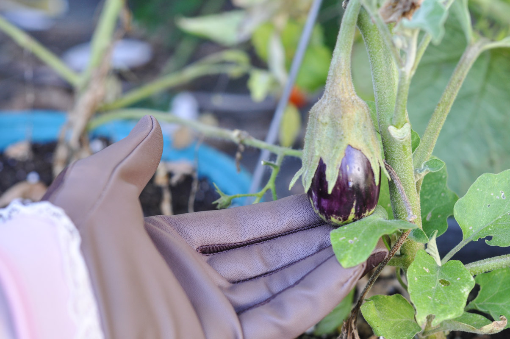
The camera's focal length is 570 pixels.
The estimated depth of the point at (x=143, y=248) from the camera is twelve inches.
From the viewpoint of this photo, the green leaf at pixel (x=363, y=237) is eleven inches away.
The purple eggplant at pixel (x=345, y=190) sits twelve inches from the camera.
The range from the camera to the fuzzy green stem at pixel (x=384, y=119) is twelve inches.
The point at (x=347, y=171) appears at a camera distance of eleven inches.
